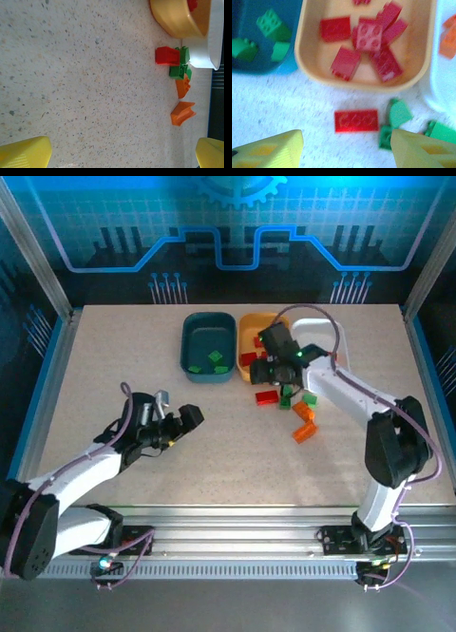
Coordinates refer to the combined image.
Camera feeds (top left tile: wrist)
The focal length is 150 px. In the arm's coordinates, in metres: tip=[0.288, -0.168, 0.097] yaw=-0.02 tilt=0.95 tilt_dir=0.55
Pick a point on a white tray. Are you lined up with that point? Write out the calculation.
White tray: at (206, 49)
Spot straight below the gripper: (59, 123)
Gap right in the picture ~ 0.308 m
Gap up in the picture ~ 0.124 m
Picture right, in the arm's axes = (cos(yaw), sin(yaw)) = (cos(-0.02), sin(-0.02)) = (1.000, -0.020)
Picture up, in the arm's axes = (-sin(yaw), cos(yaw)) = (0.020, 1.000)
Move = gap right * picture right + gap up * picture up = 0.308 * (1.000, -0.020) + 0.124 * (0.020, 1.000) = (0.310, 0.118) m
Goal = tip + move = (0.288, -0.168) + (0.310, 0.118) = (0.598, -0.050) m
Length of the move = sqrt(0.310**2 + 0.118**2) = 0.332 m
Lined up (within 0.02 m)? 0.332 >= 0.02, so no
